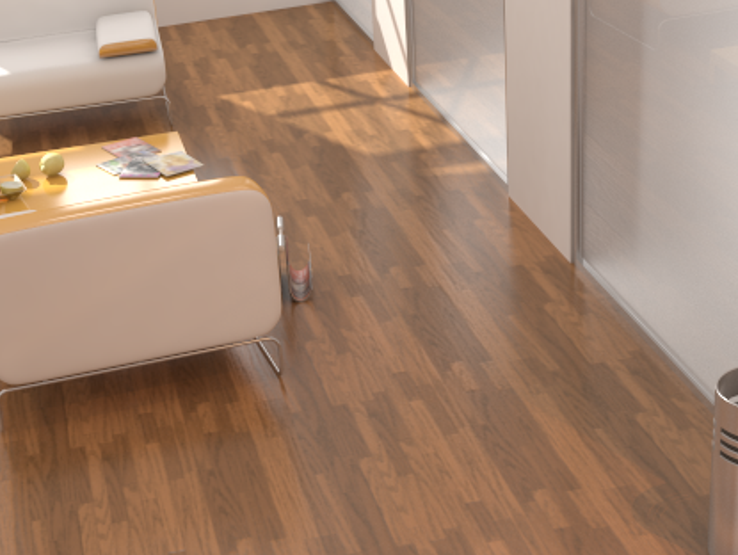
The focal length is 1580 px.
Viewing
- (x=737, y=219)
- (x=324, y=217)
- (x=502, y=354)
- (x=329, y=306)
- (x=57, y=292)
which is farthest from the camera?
(x=324, y=217)

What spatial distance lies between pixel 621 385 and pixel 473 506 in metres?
0.79

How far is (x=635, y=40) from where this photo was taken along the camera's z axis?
15.8 ft

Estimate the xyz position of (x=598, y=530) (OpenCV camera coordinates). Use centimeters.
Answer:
(58, 65, 407)

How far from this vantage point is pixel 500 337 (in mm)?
5125

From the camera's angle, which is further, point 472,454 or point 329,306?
point 329,306

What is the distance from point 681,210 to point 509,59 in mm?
1528

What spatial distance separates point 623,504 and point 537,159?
6.33 ft

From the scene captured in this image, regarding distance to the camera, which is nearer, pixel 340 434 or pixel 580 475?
pixel 580 475

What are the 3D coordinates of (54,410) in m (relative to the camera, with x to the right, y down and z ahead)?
(-0.98, 0.41, 4.85)

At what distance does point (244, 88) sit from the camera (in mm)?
7847

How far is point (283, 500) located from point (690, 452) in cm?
111

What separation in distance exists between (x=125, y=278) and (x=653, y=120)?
160cm

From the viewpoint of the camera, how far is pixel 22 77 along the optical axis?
281 inches

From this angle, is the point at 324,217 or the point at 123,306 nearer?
the point at 123,306

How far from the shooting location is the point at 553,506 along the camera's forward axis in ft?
13.7

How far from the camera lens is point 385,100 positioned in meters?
7.48

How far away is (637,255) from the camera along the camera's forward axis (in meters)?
5.03

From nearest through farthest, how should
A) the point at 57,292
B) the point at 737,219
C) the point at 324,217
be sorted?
the point at 737,219 < the point at 57,292 < the point at 324,217

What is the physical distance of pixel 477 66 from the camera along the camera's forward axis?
6499mm

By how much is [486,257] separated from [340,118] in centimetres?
178

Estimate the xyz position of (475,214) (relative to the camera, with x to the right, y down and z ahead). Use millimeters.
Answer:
(395, -233, 6100)

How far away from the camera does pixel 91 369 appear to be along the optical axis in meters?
4.70
